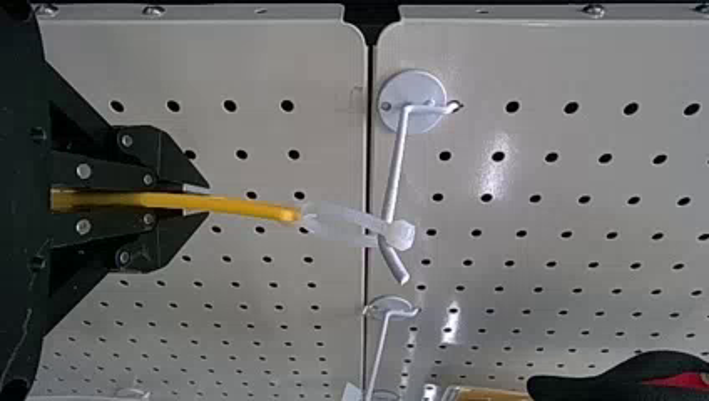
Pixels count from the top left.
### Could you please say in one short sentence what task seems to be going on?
The gripper seems to be hanging a yellow item by its clear loop on a hook, or taking it off.

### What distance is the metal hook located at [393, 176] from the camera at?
5.5in

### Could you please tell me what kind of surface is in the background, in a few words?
A light grey pegboard wall

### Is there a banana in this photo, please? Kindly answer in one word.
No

